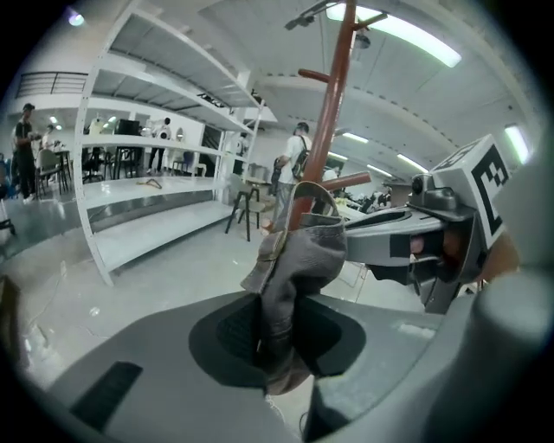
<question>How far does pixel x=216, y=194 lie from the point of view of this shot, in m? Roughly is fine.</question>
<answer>2.36 m.</answer>
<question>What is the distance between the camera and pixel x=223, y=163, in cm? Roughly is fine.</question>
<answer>211 cm.</answer>
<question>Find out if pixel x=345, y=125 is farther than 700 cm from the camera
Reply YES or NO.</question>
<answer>NO.</answer>
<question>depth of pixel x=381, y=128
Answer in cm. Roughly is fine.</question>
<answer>233 cm.</answer>
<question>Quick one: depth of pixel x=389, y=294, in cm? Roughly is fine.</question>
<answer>132 cm.</answer>
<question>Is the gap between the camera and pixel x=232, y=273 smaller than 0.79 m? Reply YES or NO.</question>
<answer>NO.</answer>
